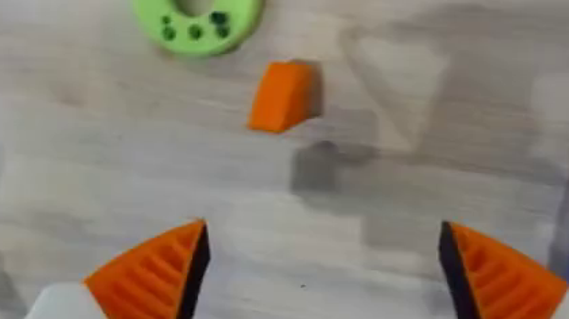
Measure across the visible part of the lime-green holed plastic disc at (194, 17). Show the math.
True size ≈ 8.3 cm
Edges: (138, 17), (259, 17)
Size in the image = 259 − 138 = 121 px
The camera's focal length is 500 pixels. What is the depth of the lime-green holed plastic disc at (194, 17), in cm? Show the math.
Depth = focal length × true size ÷ size in the image = 500 × 8.3 ÷ 121 = 34.3 cm
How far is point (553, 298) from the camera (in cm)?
14.0
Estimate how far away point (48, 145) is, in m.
0.39
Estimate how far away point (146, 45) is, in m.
0.36
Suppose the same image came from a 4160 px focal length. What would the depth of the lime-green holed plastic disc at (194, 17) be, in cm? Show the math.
Depth = focal length × true size ÷ size in the image = 4160 × 8.3 ÷ 121 = 285.4 cm
